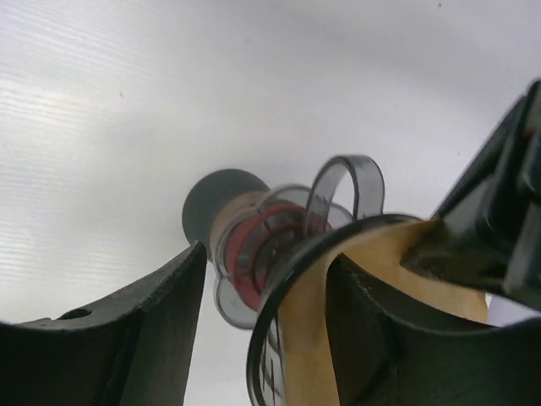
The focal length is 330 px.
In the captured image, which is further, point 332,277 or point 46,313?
point 46,313

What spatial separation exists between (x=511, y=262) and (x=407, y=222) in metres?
0.05

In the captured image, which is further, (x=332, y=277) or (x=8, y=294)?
(x=8, y=294)

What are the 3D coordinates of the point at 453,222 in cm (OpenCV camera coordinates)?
(5.4, 0.5, 9.6)

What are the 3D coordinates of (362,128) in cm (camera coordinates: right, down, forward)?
(10.1, -8.5, 36.3)

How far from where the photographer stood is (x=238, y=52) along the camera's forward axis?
0.29m

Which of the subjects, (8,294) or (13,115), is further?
(8,294)

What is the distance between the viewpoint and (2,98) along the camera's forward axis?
233 mm

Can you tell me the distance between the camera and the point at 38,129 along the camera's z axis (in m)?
0.25

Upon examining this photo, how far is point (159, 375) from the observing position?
0.09 m

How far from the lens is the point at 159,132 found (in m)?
0.28

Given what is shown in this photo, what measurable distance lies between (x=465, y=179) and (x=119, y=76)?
25.6cm

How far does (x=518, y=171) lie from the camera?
0.238 feet

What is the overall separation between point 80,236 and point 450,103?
0.43 metres

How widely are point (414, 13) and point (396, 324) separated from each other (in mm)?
399

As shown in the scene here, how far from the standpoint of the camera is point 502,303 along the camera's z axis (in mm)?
516

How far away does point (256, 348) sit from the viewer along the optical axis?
0.379 ft
